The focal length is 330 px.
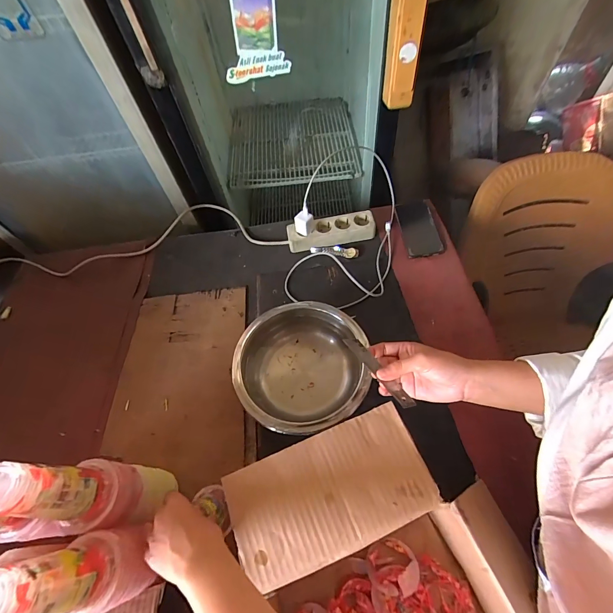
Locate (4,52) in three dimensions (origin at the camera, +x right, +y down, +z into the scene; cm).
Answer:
(-54.4, -45.7, 58.8)

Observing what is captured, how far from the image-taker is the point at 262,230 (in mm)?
803

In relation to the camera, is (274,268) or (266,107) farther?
(266,107)

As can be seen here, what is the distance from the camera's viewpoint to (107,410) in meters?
0.58

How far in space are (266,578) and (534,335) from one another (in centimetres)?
112.9

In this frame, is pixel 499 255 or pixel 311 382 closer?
pixel 311 382

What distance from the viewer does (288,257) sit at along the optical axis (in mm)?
756

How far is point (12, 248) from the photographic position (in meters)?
0.90

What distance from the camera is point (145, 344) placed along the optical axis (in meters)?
0.64

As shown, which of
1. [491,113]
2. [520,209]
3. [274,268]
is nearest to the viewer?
[274,268]

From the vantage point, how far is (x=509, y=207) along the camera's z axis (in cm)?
90.3

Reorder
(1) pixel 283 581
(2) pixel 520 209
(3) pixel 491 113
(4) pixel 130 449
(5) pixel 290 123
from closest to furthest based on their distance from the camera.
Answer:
(1) pixel 283 581 → (4) pixel 130 449 → (2) pixel 520 209 → (5) pixel 290 123 → (3) pixel 491 113

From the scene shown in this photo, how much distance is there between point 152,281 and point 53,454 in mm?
379

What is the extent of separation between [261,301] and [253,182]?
1.414 feet

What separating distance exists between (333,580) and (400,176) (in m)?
1.25

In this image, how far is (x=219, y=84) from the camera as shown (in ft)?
3.32

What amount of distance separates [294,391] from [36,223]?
82.6 centimetres

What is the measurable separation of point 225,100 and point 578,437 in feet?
4.00

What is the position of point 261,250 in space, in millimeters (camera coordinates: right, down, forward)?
(-106, -131, 768)

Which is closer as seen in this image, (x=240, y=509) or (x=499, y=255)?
(x=240, y=509)

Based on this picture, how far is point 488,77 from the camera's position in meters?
1.27

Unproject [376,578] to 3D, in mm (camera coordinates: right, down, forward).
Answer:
(89, 346, 415)

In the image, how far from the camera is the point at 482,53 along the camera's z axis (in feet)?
3.79
